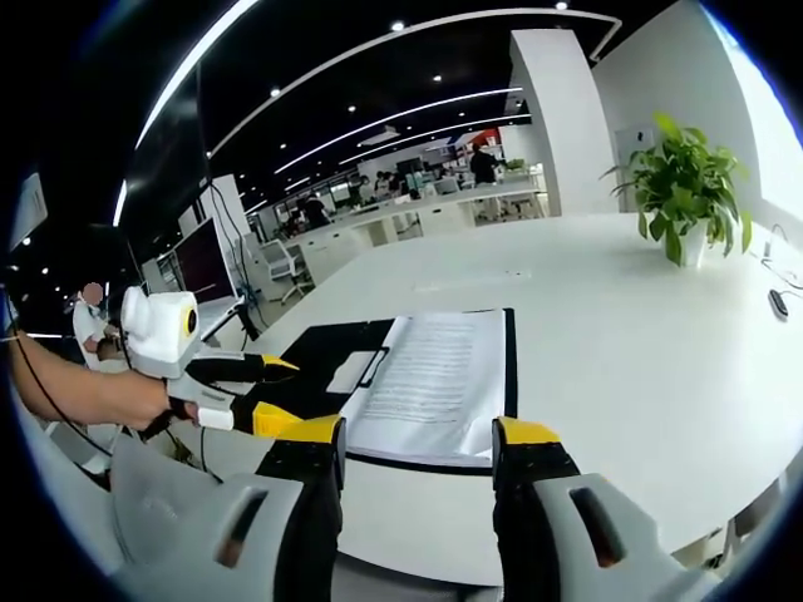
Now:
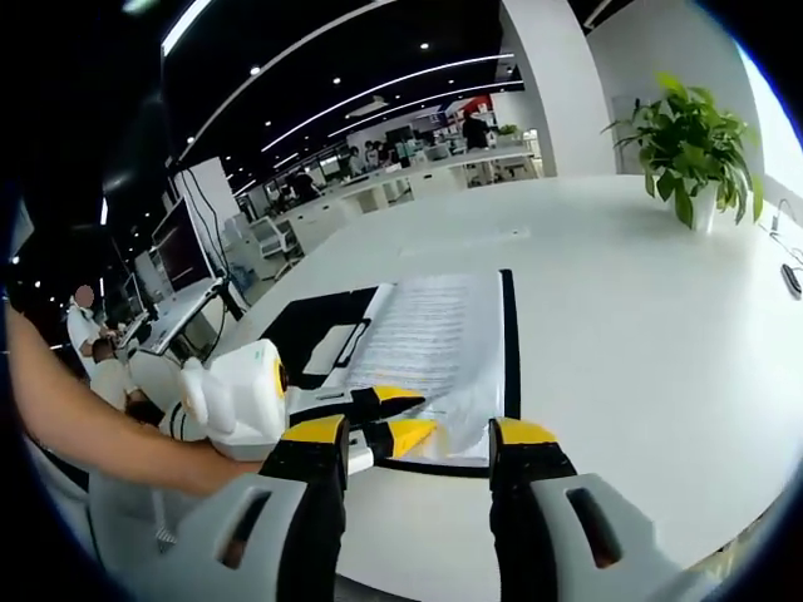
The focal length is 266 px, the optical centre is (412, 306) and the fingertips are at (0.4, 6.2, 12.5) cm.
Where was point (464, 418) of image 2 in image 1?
[471, 428]
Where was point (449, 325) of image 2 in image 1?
[460, 354]
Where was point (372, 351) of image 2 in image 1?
[391, 373]
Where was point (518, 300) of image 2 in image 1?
[519, 334]
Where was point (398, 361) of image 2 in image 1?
[415, 381]
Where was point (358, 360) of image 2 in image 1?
[379, 381]
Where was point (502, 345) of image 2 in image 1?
[503, 371]
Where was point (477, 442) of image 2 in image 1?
[483, 449]
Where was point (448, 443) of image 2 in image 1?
[456, 448]
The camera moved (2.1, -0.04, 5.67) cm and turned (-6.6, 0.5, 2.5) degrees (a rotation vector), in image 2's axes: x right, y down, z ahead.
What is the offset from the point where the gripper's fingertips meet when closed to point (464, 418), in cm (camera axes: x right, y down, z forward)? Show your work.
In image 1: (471, 428)
Lens distortion: too large to triangulate
Estimated depth ≈ 21.2 cm
Right of the camera ≈ 4.6 cm
Down from the camera ≈ 9.6 cm
From the fingertips = (right, down, depth) - fingertips = (4.6, 9.6, 21.2) - (0.4, 6.2, 12.5) = (4.2, 3.4, 8.7) cm
Between the fingers? no
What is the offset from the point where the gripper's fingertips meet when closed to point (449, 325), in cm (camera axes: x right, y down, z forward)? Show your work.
In image 1: (460, 354)
Lens distortion: small
With the camera's turn undone = (460, 354) rotated by (6.6, -0.5, -2.5) degrees = (458, 321)
Parallax in x = 458 - 449 = 9 px, too small to triangulate
Estimated depth ≈ 32.8 cm
Right of the camera = (x - centre x) · depth / focal length = (449 - 412) · 32.8 / 266 = 4.6 cm
Down from the camera = (y - centre y) · depth / focal length = (325 - 306) · 32.8 / 266 = 2.3 cm
From the fingertips = (right, down, depth) - fingertips = (4.6, 2.3, 32.8) - (0.4, 6.2, 12.5) = (4.2, -3.9, 20.3) cm
Between the fingers? no
